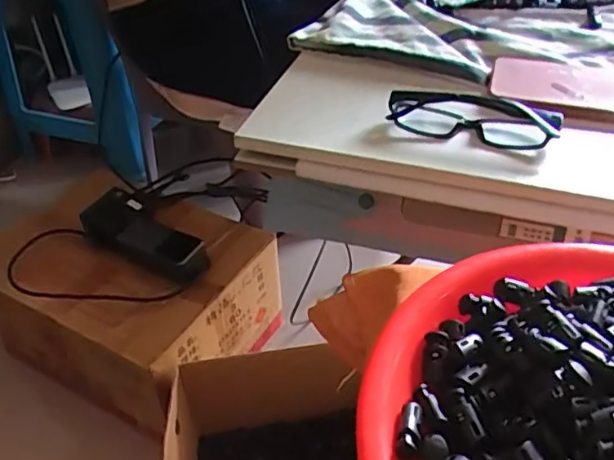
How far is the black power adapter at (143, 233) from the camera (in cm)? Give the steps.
Endpoints: (92, 203), (200, 275)
Real span: about 18.9 cm
Span in the image = sqrt((200 - 92)^2 + (275 - 203)^2) = 130 px
Focal length: about 580 px
Depth = focal length * real span / span in the image = 580 * 18.9 / 130 = 84.3 cm
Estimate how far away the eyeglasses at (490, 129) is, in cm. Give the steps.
Endpoints: (387, 104), (560, 133)
Real span: about 14.4 cm
Span in the image = sqrt((560 - 387)^2 + (133 - 104)^2) = 175 px
Depth = focal length * real span / span in the image = 580 * 14.4 / 175 = 47.7 cm
